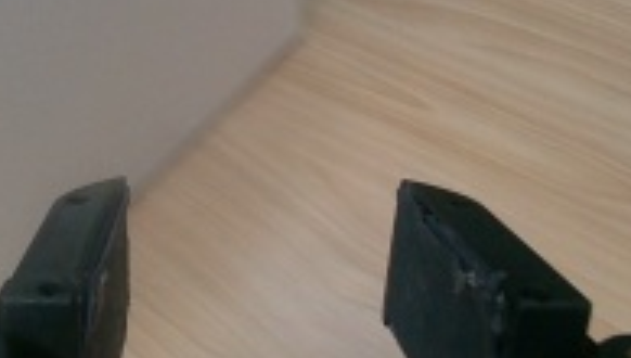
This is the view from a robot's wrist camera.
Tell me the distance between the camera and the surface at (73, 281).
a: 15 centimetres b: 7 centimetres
b: 7 centimetres
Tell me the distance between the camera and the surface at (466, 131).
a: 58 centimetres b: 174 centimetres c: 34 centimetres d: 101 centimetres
c: 34 centimetres
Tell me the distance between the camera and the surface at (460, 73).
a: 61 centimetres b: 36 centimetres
b: 36 centimetres
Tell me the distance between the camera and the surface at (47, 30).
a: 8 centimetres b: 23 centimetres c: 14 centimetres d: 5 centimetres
b: 23 centimetres
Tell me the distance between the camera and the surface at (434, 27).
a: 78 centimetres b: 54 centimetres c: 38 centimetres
c: 38 centimetres
